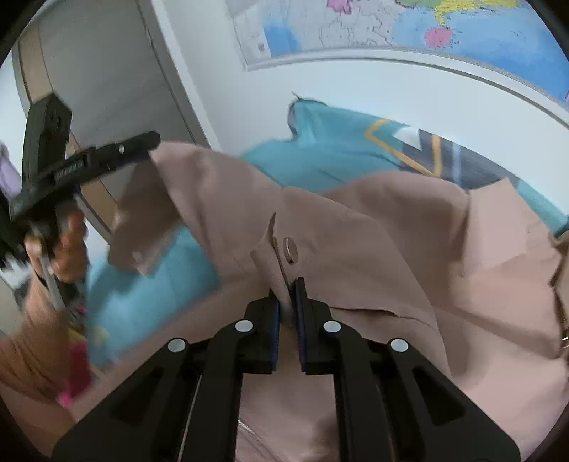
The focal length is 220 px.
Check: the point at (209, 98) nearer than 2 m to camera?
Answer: Yes
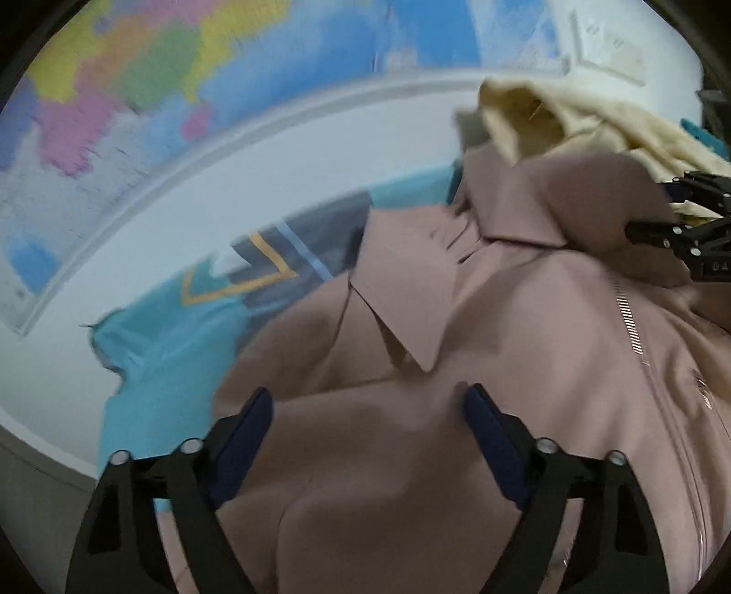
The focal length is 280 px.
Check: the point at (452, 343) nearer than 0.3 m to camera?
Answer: Yes
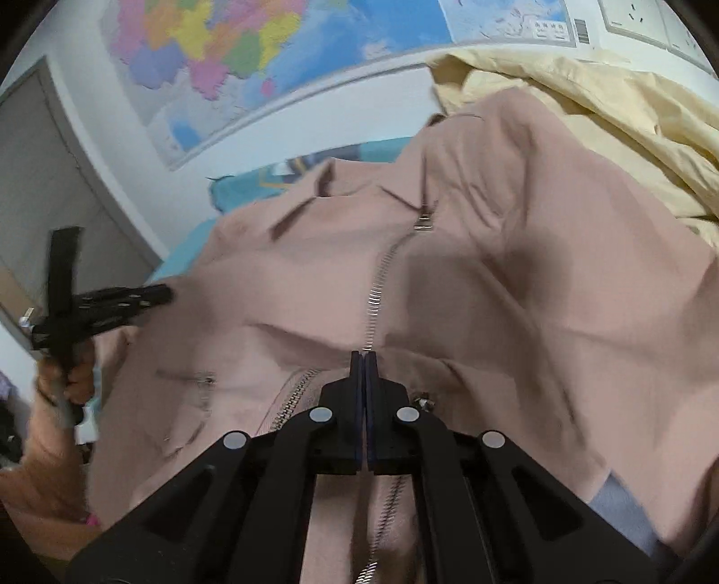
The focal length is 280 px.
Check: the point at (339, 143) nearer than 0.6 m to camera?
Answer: Yes
